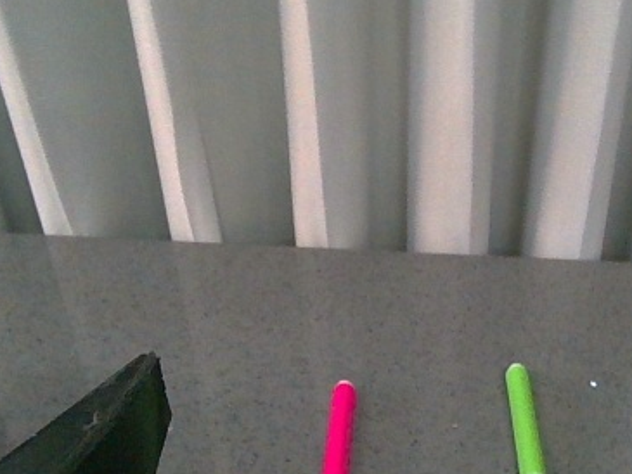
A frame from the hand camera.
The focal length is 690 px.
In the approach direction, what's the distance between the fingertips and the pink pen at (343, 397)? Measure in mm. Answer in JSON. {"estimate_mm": 261}
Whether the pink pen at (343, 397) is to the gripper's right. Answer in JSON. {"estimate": false}
